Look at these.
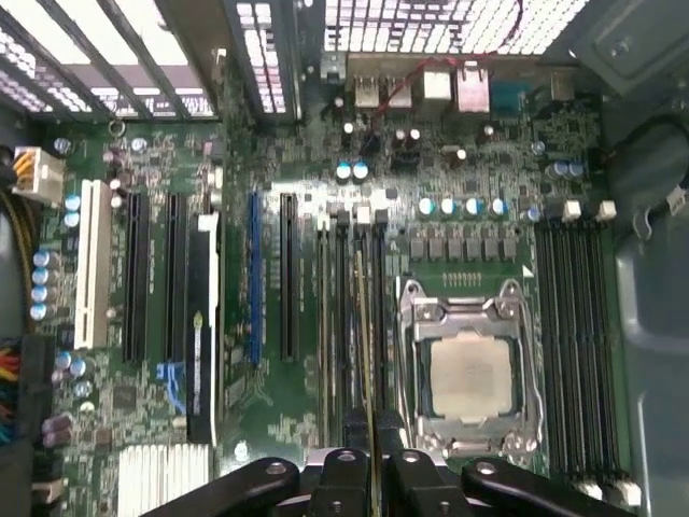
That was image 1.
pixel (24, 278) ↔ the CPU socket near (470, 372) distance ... 24.0 cm
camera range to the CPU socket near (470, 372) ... 22.6 cm
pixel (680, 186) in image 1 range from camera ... 20.1 cm
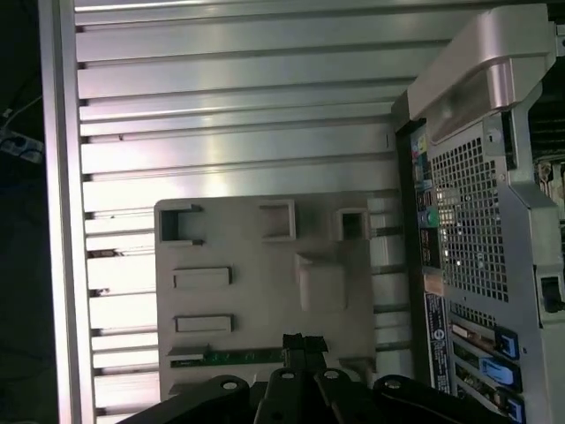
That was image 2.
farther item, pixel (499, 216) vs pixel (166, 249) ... Pixel (166, 249)
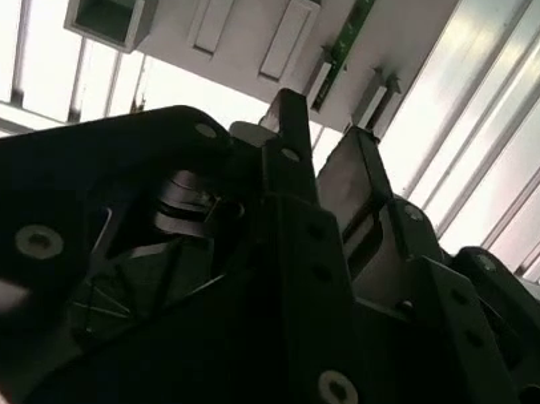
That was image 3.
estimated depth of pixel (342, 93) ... 33.0 cm
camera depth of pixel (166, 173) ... 10.4 cm
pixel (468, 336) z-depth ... 8.5 cm
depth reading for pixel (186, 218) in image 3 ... 11.1 cm
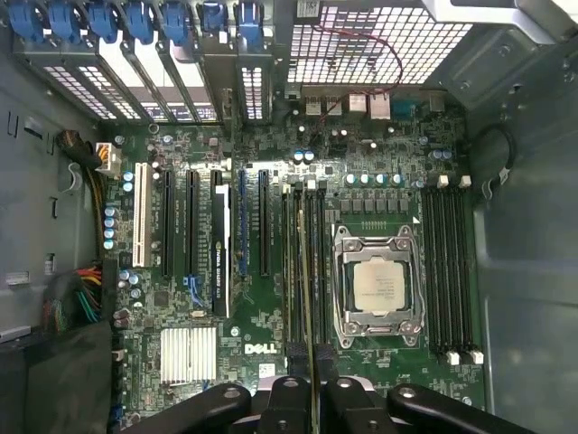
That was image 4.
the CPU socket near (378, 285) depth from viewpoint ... 30.2 cm
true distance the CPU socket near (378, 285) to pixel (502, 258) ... 10.1 cm
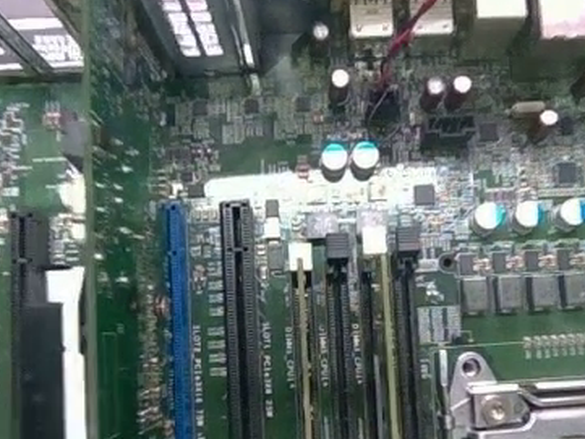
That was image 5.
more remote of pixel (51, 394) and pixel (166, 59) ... Pixel (166, 59)
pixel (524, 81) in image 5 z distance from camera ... 20.4 cm
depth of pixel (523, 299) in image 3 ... 11.3 cm
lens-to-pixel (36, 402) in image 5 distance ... 12.3 cm
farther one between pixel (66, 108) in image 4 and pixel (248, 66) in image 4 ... Pixel (66, 108) in image 4
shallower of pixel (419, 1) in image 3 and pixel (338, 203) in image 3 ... Pixel (338, 203) in image 3
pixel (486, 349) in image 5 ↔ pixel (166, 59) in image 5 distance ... 12.8 cm
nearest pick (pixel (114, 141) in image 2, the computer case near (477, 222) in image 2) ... The computer case near (477, 222) in image 2
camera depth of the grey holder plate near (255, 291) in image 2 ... 34.9 cm
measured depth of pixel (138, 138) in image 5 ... 16.4 cm
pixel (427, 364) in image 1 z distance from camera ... 22.8 cm
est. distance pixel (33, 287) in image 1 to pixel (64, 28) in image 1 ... 12.8 cm
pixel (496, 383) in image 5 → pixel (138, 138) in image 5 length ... 12.2 cm
